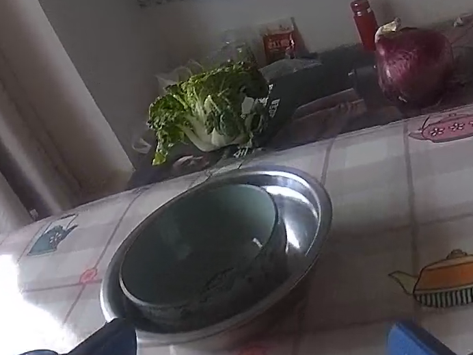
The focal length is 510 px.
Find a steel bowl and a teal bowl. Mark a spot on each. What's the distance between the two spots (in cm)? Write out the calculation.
Steel bowl: pixel (304, 203), depth ≈ 32.7 cm
Teal bowl: pixel (209, 252), depth ≈ 34.2 cm
Gap in the image plane ≈ 7.1 cm
Depth gap = 34.2 - 32.7 = 1.5 cm
Total distance = √(gap in the image plane² + depth gap²) = √(7.1² + 1.5²) = 7.3 cm
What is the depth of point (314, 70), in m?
0.77
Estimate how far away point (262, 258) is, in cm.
29.0
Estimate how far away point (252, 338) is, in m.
0.31
